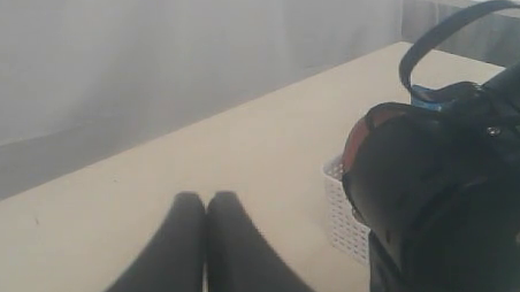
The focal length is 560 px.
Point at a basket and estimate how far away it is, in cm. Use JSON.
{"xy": [348, 233], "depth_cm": 54.4}
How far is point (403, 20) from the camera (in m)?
1.505
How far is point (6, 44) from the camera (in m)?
0.947
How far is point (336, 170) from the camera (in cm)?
60.6
